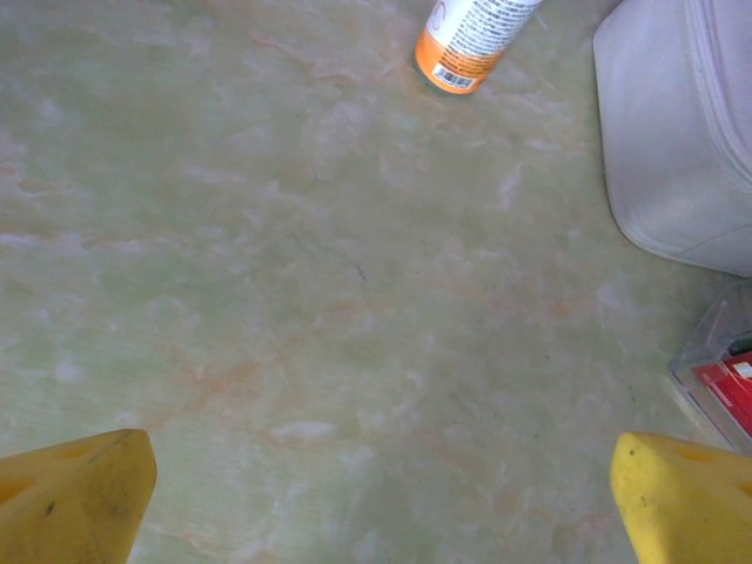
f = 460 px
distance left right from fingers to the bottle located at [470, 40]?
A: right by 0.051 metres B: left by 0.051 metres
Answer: A
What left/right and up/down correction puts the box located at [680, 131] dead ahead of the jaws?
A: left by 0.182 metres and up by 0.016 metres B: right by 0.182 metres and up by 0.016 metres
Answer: B
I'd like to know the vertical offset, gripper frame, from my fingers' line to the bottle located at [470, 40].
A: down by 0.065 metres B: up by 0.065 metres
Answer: B
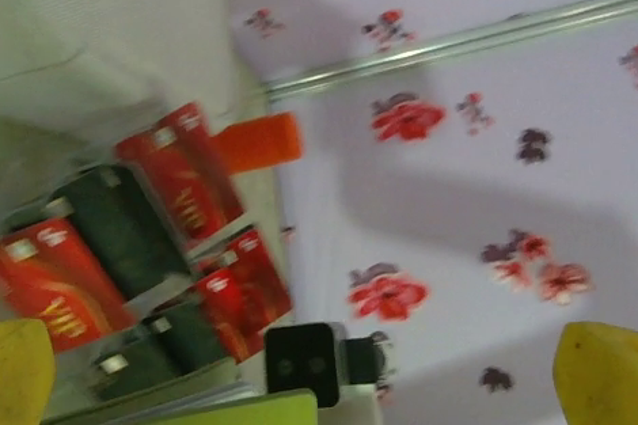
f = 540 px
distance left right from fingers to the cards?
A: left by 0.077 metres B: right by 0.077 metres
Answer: A
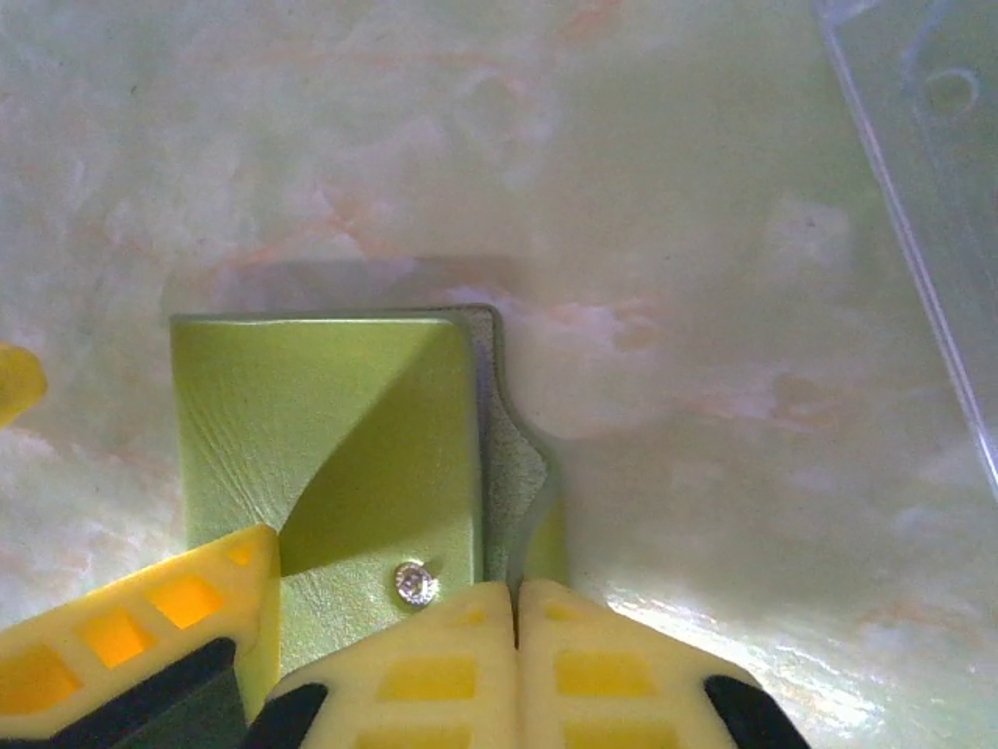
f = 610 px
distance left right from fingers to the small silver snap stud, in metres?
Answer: Left by 0.020 metres
